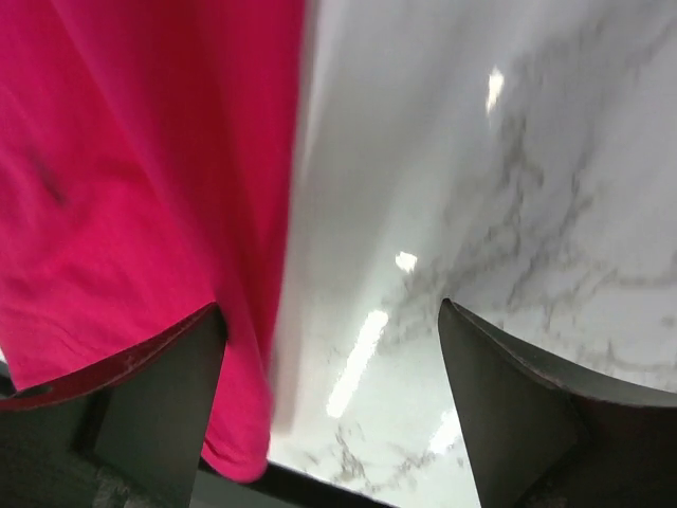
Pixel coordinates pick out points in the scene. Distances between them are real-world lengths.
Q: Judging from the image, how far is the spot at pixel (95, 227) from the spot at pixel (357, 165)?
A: approximately 0.104 meters
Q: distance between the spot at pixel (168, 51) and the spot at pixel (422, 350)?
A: approximately 0.135 meters
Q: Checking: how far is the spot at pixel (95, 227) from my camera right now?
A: approximately 0.158 meters
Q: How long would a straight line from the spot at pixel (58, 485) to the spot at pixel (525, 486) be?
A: approximately 0.084 meters
